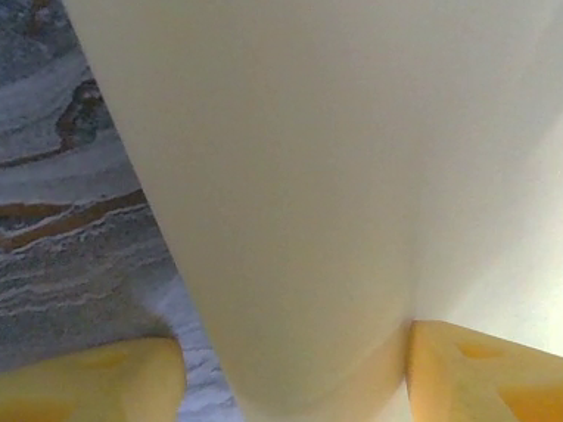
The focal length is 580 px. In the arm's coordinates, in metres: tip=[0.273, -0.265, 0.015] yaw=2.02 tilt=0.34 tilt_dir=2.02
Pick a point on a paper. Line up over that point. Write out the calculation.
Paper: pixel (355, 47)
Where the gripper would land: (277, 344)
Offset right in the image: about 0.011 m
Offset up in the image: about 0.049 m
Image right, in the arm's axes = (cos(yaw), sin(yaw)) = (cos(2.02), sin(2.02)) = (-0.434, 0.901)
Image up, in the arm's axes = (-sin(yaw), cos(yaw)) = (-0.901, -0.434)
Move = offset right * image right + offset up * image up = 0.011 * (-0.434, 0.901) + 0.049 * (-0.901, -0.434) = (-0.049, -0.011) m
New position = tip + move = (0.273, -0.265) + (-0.049, -0.011) = (0.224, -0.276) m
Length of the move = sqrt((-0.049)^2 + (-0.011)^2) = 0.050 m
Lined up before moving (within 0.02 m)? 0.050 >= 0.02, so no
